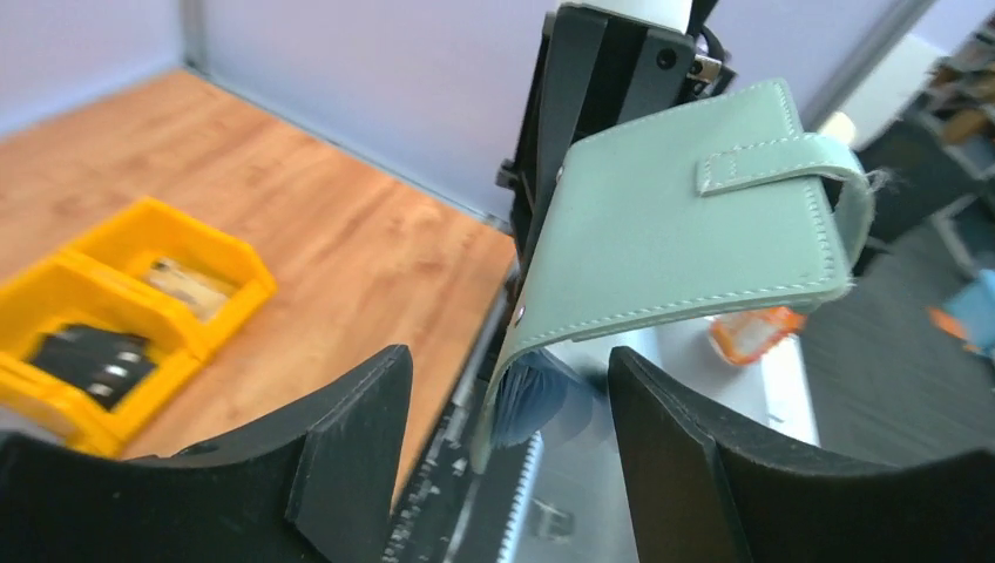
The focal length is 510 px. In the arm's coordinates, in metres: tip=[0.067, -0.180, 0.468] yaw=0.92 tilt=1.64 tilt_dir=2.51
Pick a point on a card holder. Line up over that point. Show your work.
Card holder: pixel (696, 231)
Where the gripper would land: below the picture
Gap right in the picture: about 0.032 m
Gap up in the picture: about 0.006 m
Picture right, in the arm's axes = (cos(yaw), sin(yaw)) = (cos(0.92), sin(0.92)) = (0.606, 0.796)
Picture up, in the arm's axes = (-sin(yaw), cos(yaw)) = (-0.796, 0.606)
Move = gap right * picture right + gap up * picture up = 0.032 * (0.606, 0.796) + 0.006 * (-0.796, 0.606) = (0.015, 0.029) m
Target = tip + move = (0.067, -0.180) + (0.015, 0.029) = (0.082, -0.151) m
Length of the move = sqrt(0.015^2 + 0.029^2) = 0.033 m
Lined up before moving (within 0.02 m)? 0.033 >= 0.02, so no
